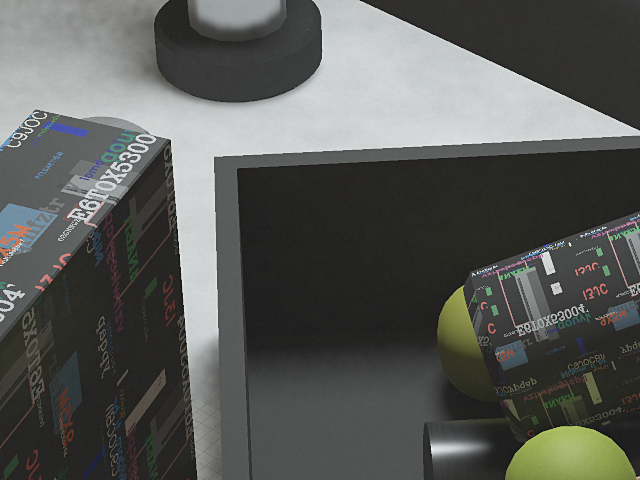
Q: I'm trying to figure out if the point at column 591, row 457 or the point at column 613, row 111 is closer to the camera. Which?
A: The point at column 591, row 457
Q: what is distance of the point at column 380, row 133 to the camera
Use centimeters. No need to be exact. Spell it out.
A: One hundred thirty-seven centimetres
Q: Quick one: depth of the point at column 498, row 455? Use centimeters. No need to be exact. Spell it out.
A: One hundred two centimetres
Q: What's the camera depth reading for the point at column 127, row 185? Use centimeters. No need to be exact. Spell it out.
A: Eighty-one centimetres
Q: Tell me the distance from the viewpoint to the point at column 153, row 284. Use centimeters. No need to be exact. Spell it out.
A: Eighty-five centimetres
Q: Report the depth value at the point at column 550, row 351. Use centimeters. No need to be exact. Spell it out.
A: Ninety-six centimetres
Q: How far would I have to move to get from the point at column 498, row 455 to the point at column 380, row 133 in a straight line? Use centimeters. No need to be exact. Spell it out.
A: Thirty-nine centimetres
